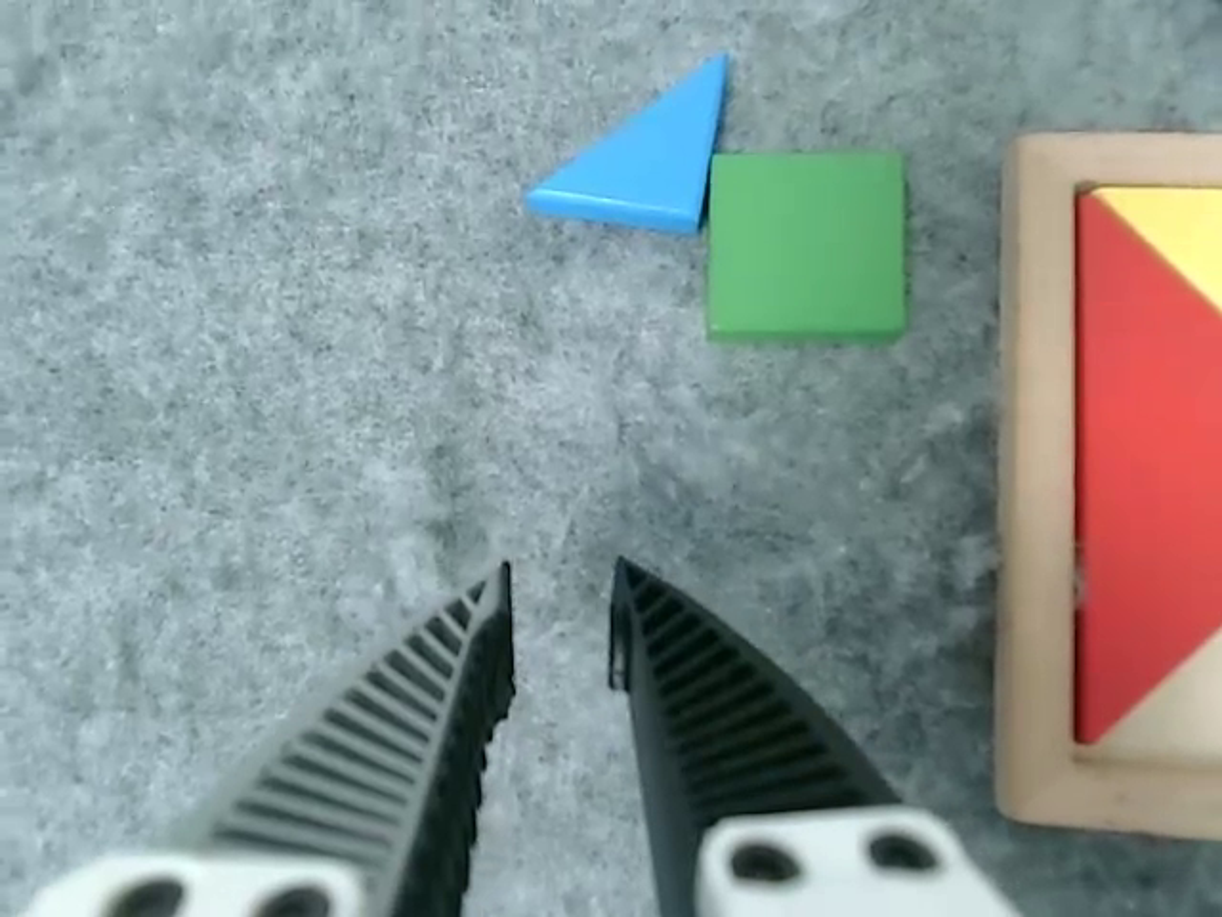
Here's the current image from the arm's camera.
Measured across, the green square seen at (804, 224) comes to 3.0 cm.
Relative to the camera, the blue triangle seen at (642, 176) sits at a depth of 14.3 cm.
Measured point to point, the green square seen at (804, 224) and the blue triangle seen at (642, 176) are 2.7 cm apart.
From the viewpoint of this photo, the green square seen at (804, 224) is 13.9 cm away.
